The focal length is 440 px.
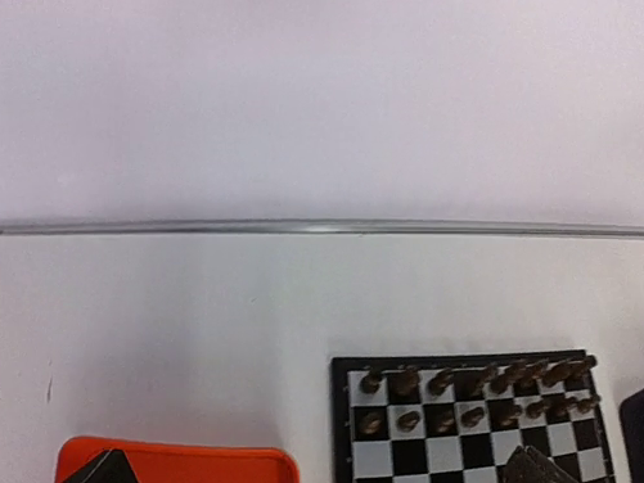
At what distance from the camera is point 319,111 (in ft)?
1.31

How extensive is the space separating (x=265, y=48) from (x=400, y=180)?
0.21 meters

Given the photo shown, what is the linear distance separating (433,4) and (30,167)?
1.425ft

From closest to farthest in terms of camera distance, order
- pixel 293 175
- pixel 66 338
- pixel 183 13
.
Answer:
pixel 183 13 < pixel 66 338 < pixel 293 175

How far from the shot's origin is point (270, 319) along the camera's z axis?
1.371 feet

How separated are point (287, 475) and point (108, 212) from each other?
351 millimetres

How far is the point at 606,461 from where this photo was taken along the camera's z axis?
0.33 meters

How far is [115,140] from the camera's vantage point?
0.40m

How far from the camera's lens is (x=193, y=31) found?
319 millimetres

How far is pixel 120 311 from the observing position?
1.325 ft

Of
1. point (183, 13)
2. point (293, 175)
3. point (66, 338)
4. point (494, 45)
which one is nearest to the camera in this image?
point (183, 13)

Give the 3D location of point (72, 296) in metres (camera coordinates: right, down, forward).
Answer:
(-0.262, 0.056, 0.407)

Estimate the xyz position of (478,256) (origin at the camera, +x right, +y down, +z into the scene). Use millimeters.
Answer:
(184, 17, 493)

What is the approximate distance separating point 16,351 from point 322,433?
0.32 metres

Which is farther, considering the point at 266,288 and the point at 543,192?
the point at 543,192

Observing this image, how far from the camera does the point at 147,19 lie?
11.96 inches

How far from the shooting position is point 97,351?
0.38m

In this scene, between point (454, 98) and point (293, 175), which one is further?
point (293, 175)

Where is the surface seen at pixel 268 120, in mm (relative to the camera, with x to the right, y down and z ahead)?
(-51, -115, 401)

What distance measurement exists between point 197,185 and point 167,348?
177mm

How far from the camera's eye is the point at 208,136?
0.41m

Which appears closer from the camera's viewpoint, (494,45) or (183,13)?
(183,13)

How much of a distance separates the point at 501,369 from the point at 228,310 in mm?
275
